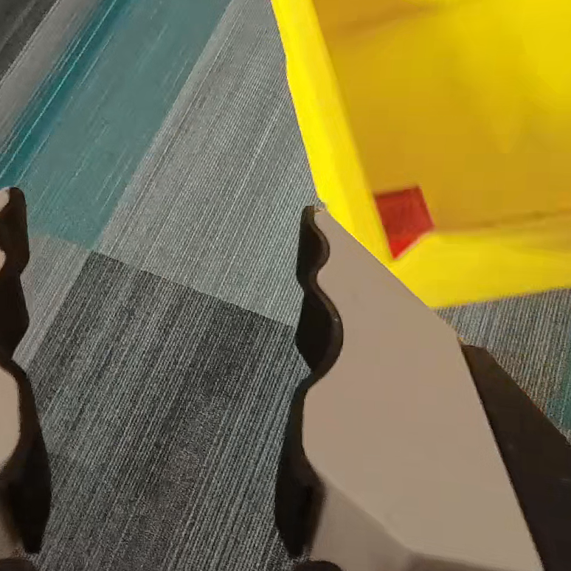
Quick one: depth of the surface at [273, 383]?
around 114.6cm

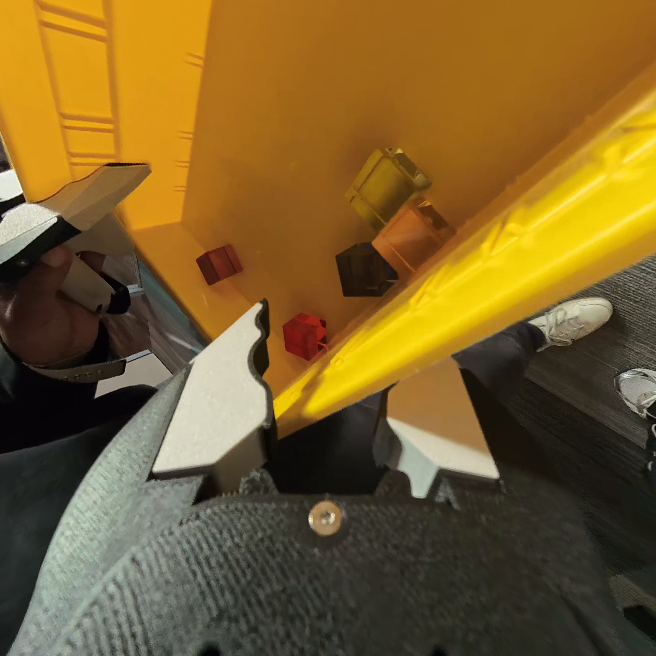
Quick one: depth of the surface at [328, 460]?
around 22.3cm

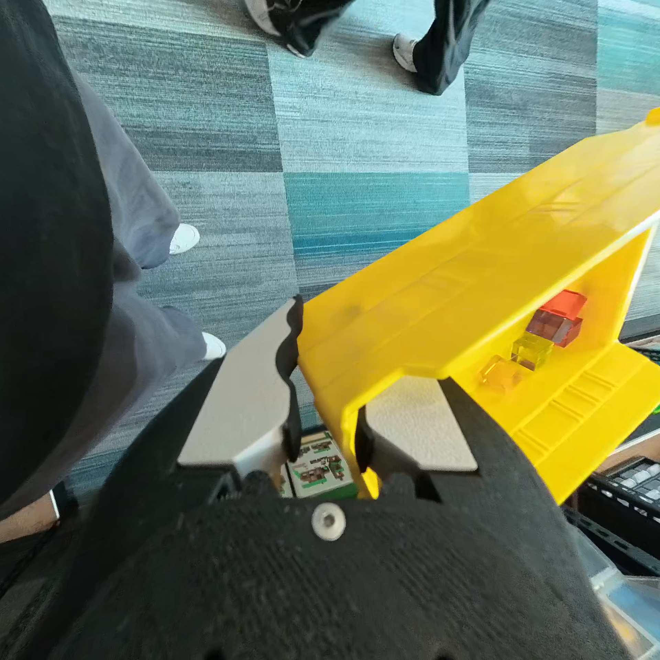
Quick one: depth of the surface at [516, 91]?
around 140.3cm

